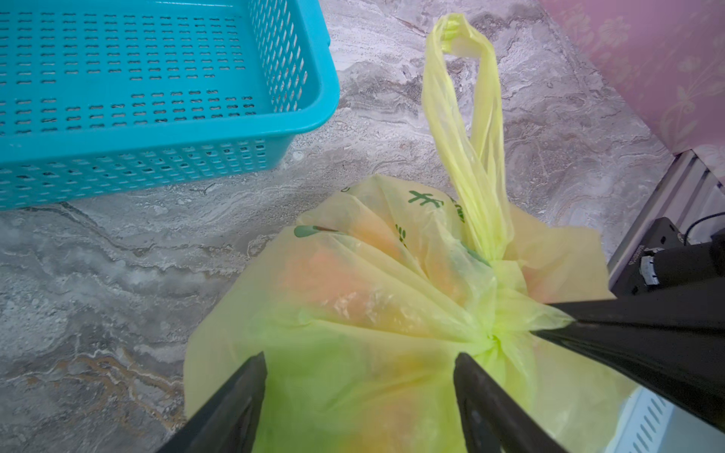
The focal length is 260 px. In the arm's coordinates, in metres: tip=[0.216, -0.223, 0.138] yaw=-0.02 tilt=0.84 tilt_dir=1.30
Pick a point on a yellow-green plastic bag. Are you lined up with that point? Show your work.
Yellow-green plastic bag: pixel (401, 279)
Spot straight below the gripper: (358, 369)
Offset right in the picture ≈ 0.022 m
Offset up in the picture ≈ 0.032 m
Picture right, in the arm's axes = (cos(yaw), sin(yaw)) = (cos(-0.02), sin(-0.02)) = (1.000, -0.020)
Picture up, in the arm's axes = (-sin(yaw), cos(yaw)) = (0.020, 1.000)
Move = offset right × picture right + offset up × picture up = 0.022 × (1.000, -0.020) + 0.032 × (0.020, 1.000) = (0.023, 0.032) m
Target = tip + move = (0.216, -0.223) + (0.023, 0.032) = (0.239, -0.191) m
Length of the move = √(0.023² + 0.032²) = 0.039 m
Lined up (within 0.02 m)? 0.039 ≥ 0.02, so no
